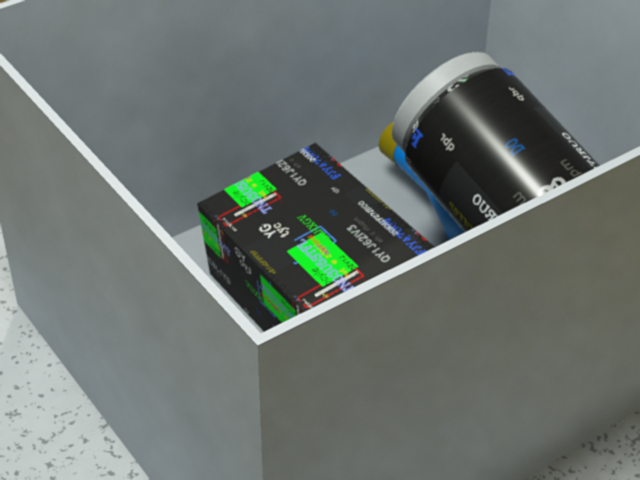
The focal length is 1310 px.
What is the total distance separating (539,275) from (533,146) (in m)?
0.130

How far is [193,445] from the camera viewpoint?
660 millimetres

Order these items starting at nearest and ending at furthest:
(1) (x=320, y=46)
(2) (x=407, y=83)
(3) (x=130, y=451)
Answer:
(3) (x=130, y=451) < (1) (x=320, y=46) < (2) (x=407, y=83)

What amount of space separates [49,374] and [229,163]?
0.192 meters

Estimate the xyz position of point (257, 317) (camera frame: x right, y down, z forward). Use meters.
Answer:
(-0.040, 0.050, 0.837)

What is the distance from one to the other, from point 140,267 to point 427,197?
36.2cm

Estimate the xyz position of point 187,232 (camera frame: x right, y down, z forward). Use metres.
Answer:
(-0.092, -0.005, 0.911)

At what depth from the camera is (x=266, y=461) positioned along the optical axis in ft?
1.923

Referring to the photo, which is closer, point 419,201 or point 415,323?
point 415,323

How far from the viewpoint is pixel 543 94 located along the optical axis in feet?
3.144

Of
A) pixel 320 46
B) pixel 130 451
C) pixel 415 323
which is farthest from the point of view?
pixel 320 46

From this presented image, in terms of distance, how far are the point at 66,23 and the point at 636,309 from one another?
36.1 centimetres

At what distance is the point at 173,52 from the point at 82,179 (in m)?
0.195

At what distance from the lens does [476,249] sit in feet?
1.936

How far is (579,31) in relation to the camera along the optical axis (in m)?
0.899

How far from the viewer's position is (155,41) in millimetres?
801

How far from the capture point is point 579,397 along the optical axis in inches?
29.11

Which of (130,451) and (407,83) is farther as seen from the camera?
(407,83)

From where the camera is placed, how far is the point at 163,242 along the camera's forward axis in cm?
58.0

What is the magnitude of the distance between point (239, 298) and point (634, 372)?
0.835 ft

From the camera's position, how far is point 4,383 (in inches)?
31.94

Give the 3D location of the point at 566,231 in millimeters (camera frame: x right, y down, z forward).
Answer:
(118, -4, 628)

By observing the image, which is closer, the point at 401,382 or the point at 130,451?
the point at 401,382
